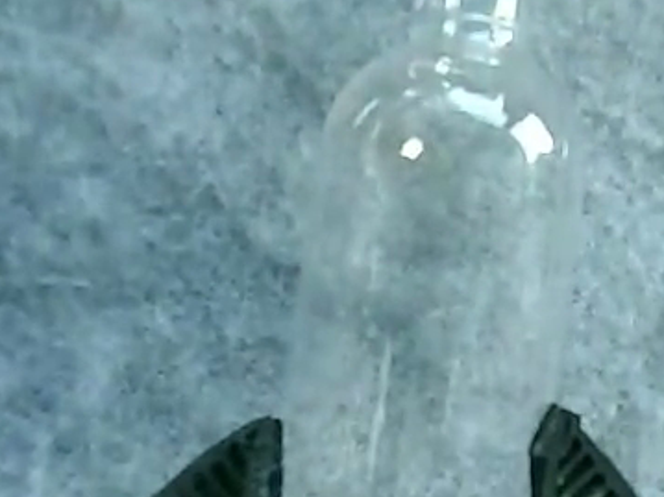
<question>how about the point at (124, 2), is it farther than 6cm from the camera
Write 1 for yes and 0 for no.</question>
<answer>1</answer>
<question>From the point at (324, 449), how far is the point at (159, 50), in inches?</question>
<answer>2.7in</answer>
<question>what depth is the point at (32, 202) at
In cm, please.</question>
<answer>13.0cm</answer>
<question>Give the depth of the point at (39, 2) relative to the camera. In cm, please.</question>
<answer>13.1cm</answer>
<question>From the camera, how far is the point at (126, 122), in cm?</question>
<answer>13.4cm</answer>
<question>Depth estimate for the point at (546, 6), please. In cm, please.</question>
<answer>15.3cm</answer>
